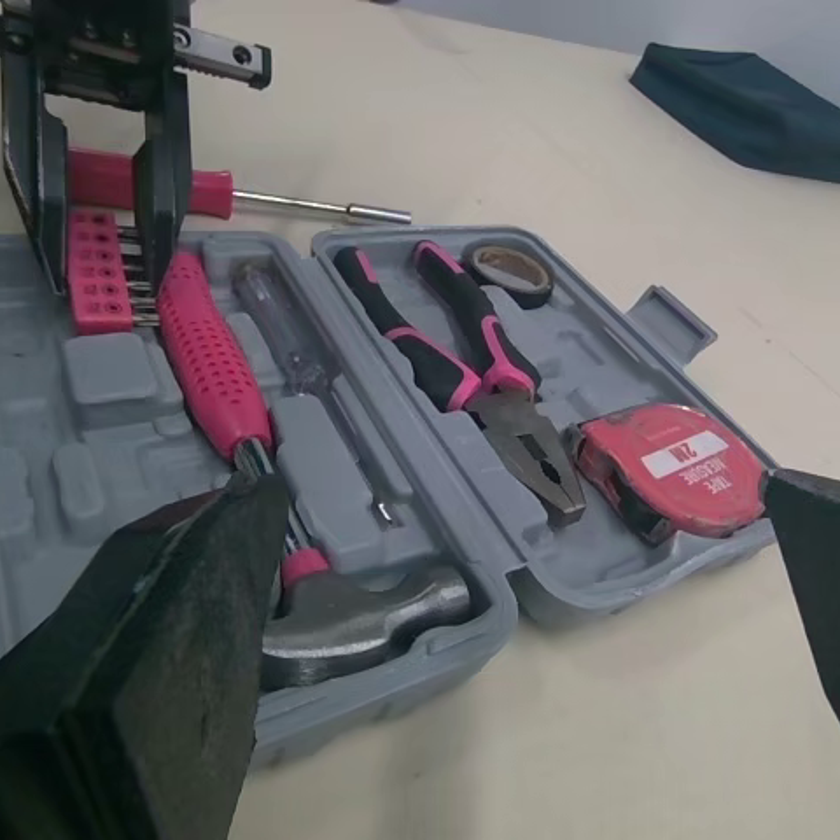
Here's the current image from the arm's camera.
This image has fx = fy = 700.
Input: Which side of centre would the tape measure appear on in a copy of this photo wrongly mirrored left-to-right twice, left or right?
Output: Right
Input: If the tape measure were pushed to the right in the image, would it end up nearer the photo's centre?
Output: No
